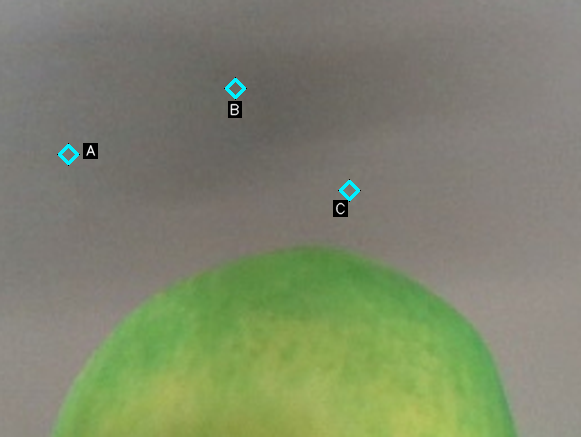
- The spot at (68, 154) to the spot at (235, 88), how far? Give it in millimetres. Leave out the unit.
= 95
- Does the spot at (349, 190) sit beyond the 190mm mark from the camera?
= Yes
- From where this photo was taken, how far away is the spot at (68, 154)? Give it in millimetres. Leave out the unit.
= 428
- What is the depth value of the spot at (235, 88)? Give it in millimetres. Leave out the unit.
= 389
